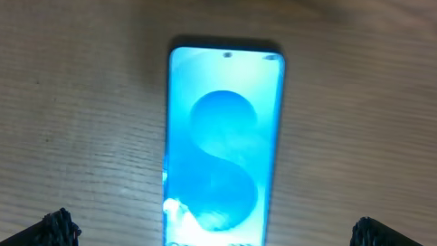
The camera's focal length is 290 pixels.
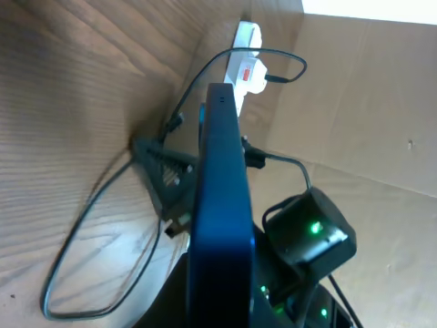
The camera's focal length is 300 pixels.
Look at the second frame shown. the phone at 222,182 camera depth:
7.7 cm
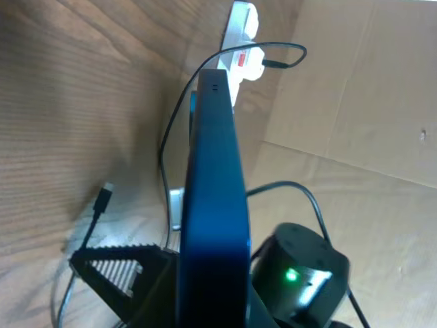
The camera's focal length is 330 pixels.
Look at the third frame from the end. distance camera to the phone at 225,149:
19.8 cm
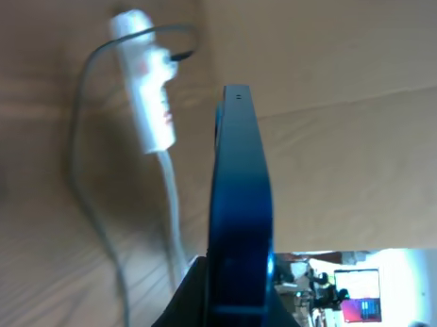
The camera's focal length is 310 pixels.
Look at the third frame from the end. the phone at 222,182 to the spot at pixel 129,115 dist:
24.6 cm
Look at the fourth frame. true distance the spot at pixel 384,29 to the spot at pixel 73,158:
72.0 cm
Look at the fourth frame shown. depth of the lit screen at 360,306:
253.6 cm
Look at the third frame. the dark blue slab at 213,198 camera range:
7.1 cm
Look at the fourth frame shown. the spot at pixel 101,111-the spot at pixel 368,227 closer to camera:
the spot at pixel 101,111
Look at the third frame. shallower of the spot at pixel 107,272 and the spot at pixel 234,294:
the spot at pixel 234,294
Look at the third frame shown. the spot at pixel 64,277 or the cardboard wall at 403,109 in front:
the spot at pixel 64,277
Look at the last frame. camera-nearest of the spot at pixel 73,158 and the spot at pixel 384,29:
the spot at pixel 73,158
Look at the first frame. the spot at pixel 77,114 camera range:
19.4 cm
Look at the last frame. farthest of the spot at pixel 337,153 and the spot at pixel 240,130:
the spot at pixel 337,153
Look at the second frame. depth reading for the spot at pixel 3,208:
20.4 cm
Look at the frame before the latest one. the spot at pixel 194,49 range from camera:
40.5 cm
